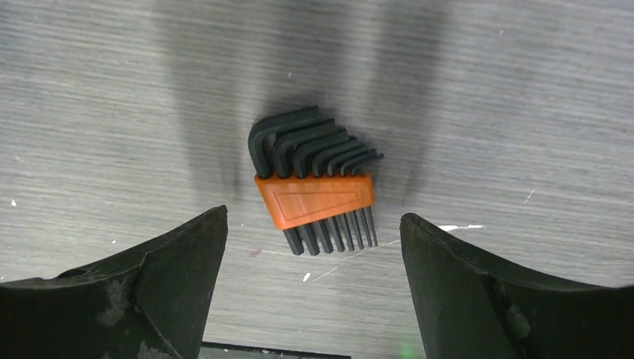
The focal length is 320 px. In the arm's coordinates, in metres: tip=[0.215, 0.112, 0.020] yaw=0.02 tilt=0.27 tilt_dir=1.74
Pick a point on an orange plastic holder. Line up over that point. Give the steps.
Orange plastic holder: pixel (314, 199)
Where the gripper would land: (312, 216)
Gap right in the picture: about 0.000 m
Gap up in the picture: about 0.010 m
Picture right, in the arm's axes = (cos(yaw), sin(yaw)) = (cos(0.02), sin(0.02)) = (1.000, 0.020)
Picture up, in the arm's axes = (-sin(yaw), cos(yaw)) = (-0.020, 1.000)
Move = gap right * picture right + gap up * picture up = 0.000 * (1.000, 0.020) + 0.010 * (-0.020, 1.000) = (0.000, 0.010) m
Target = tip + move = (0.215, 0.112) + (0.000, 0.010) = (0.215, 0.122) m
Length of the move = sqrt(0.000^2 + 0.010^2) = 0.010 m
Lined up before moving (within 0.02 m)? 0.010 < 0.02, so yes
